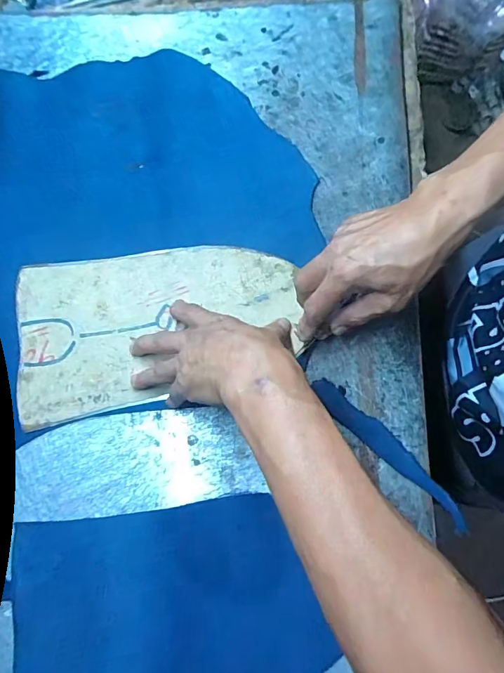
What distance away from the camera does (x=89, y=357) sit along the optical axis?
42.0 cm

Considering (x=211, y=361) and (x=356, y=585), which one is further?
(x=211, y=361)

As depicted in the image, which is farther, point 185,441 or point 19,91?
point 19,91

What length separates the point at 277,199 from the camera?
18.39 inches

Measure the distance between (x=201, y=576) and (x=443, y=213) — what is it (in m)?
0.35

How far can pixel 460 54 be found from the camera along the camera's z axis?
149.9 centimetres

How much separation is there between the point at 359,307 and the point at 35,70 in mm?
506

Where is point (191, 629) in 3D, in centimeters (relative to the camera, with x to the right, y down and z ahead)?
(-4.9, 23.8, 34.7)

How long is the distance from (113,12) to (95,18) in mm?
25

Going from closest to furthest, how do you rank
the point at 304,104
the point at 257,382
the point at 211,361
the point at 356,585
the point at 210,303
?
1. the point at 356,585
2. the point at 257,382
3. the point at 211,361
4. the point at 210,303
5. the point at 304,104

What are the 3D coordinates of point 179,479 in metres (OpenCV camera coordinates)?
(-0.065, 0.129, 0.385)

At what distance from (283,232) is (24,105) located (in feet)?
1.15

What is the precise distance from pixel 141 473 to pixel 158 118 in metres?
0.39

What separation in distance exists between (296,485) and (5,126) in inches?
20.61

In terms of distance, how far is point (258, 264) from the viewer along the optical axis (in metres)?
0.44

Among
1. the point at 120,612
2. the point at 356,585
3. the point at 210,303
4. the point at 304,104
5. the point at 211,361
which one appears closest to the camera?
the point at 356,585

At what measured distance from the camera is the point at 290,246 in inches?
17.57

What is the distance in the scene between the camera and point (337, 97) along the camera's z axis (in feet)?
1.61

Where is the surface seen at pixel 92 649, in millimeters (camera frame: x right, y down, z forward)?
(-128, 250, 342)

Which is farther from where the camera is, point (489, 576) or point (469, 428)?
point (489, 576)

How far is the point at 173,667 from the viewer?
336 millimetres

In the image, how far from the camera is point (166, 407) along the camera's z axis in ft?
1.33

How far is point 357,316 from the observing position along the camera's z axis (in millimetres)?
361
